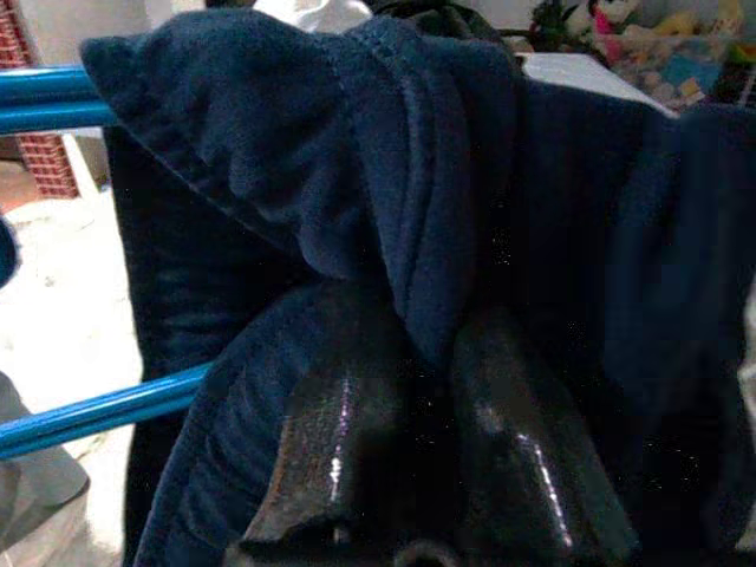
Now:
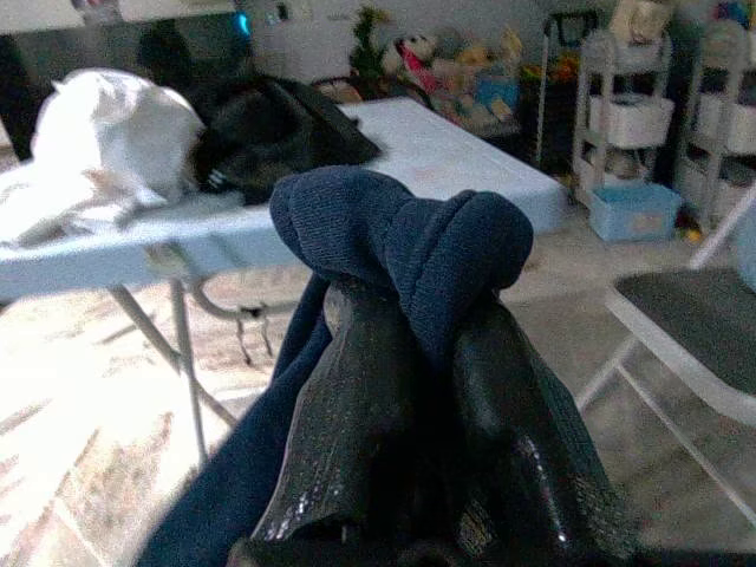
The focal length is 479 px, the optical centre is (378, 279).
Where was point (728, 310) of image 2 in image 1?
out of view
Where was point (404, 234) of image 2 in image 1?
on the gripper
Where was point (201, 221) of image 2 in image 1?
hidden
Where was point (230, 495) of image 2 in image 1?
on the gripper
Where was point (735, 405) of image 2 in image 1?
out of view
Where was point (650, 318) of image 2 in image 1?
out of view
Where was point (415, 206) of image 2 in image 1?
on the gripper
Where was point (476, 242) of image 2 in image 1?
on the gripper
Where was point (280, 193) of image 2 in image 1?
on the gripper
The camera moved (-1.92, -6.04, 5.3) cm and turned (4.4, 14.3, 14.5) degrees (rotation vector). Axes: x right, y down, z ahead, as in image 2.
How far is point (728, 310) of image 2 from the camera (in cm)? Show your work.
Same point in image 1: out of view, so can't triangulate
Depth ≈ 79.3 cm
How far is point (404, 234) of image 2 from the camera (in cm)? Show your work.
Same point in image 1: it moves with the camera, so can't triangulate
Depth ≈ 7.2 cm
